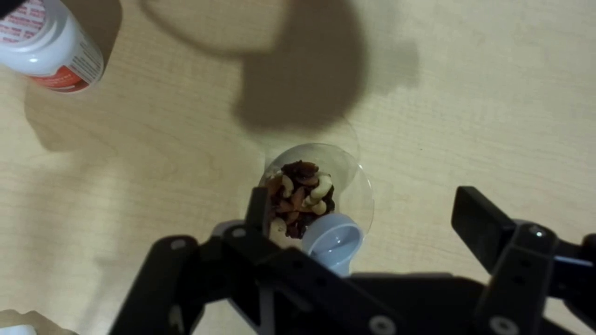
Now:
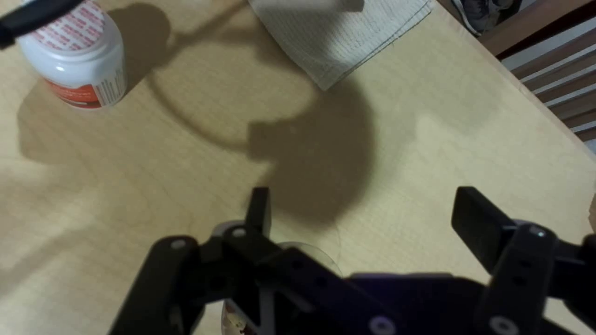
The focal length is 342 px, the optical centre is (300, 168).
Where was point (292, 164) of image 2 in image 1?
[284, 76]
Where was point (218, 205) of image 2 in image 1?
[229, 138]
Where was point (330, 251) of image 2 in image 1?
[347, 146]
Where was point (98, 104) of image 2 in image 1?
[85, 83]
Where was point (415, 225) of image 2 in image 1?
[428, 94]
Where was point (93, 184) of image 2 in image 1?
[115, 155]
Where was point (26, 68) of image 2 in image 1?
[12, 73]
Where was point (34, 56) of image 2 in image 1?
[5, 57]
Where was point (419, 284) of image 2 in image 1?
on the gripper
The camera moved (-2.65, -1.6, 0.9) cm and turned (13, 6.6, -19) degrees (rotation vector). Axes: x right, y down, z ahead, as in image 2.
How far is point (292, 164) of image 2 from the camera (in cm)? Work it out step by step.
Match in image 1: (284, 76)
Lens distortion: small
Corrected for the turn = (284, 76) rotated by (-13, -6.6, 19) degrees = (264, 147)
Disparity in x = 264 − 292 = -28 px
Pixels from centre = 264 − 300 = -36 px
Depth = (focal length × move right − pixels from centre × move ahead) ÷ disparity = (342 × (-2.65) − (-36) × 0.9) ÷ (-28) = (-906.3 − (-32.4)) ÷ (-28) = -873.9 ÷ (-28) = 31.2 cm
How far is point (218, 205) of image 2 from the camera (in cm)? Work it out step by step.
Match in image 1: (229, 138)
Lens distortion: small
Corrected for the turn = (229, 138) rotated by (-13, -6.6, 19) degrees = (189, 186)
Disparity in x = 189 − 218 = -29 px
Pixels from centre = 189 − 300 = -111 px
Depth = (focal length × move right − pixels from centre × move ahead) ÷ disparity = (342 × (-2.65) − (-111) × 0.9) ÷ (-29) = (-906.3 − (-99.9)) ÷ (-29) = -806.4 ÷ (-29) = 27.8 cm
